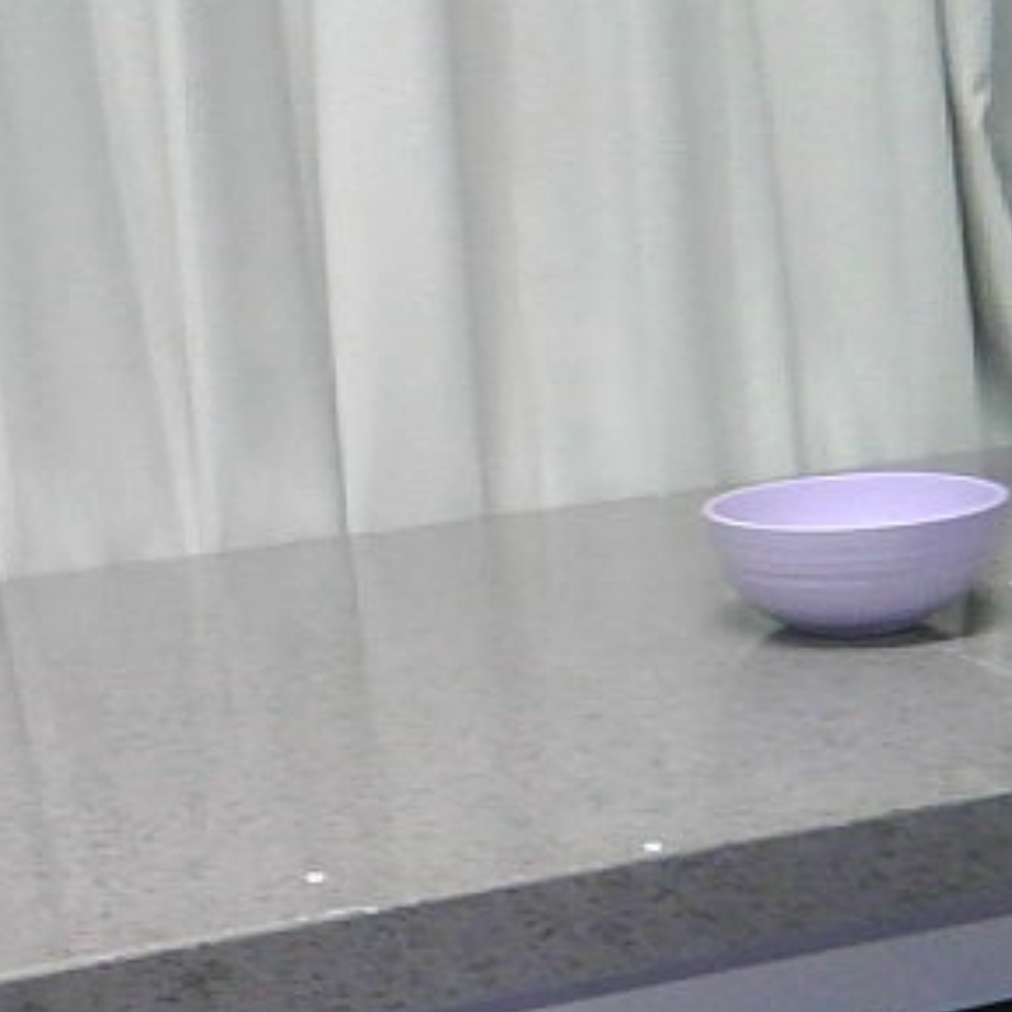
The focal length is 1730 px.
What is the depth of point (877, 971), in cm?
60.5
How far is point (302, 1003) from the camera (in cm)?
53.5
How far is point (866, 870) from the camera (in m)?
0.576
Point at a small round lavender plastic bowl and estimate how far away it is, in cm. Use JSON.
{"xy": [845, 551], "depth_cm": 73.7}
